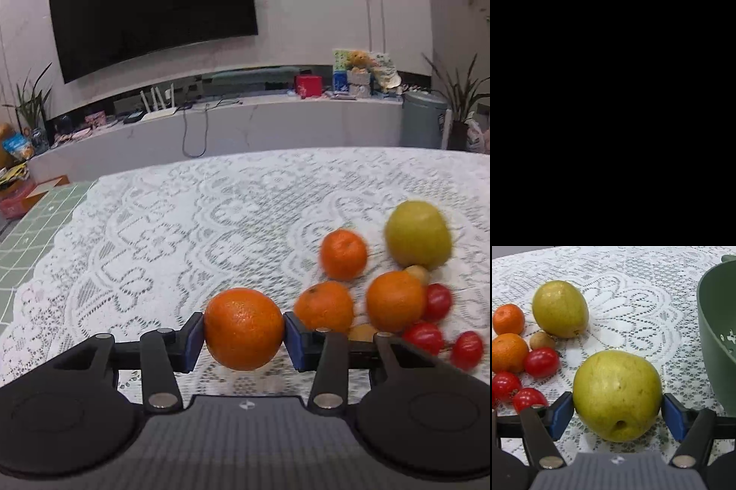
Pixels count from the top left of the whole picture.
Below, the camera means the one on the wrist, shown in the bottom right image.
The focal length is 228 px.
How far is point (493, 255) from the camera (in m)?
1.54
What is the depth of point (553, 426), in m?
0.10
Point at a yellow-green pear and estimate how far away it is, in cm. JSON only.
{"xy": [617, 395], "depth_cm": 12.2}
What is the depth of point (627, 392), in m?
0.12
